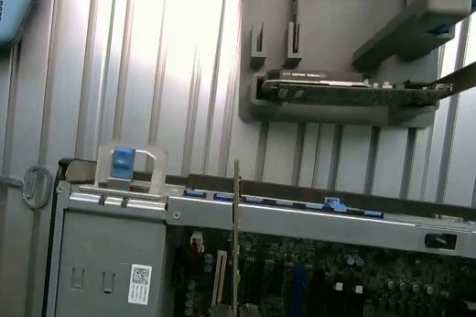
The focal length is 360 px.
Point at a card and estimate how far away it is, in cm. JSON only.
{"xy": [331, 92], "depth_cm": 32.2}
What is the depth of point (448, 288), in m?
0.373
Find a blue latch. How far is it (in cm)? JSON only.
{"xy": [121, 162], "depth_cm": 23.0}
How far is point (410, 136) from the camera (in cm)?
38.6
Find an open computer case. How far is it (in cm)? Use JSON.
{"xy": [286, 211], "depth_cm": 22.4}
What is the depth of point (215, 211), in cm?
22.4
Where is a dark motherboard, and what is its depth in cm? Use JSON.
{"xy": [349, 289], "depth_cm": 36.1}
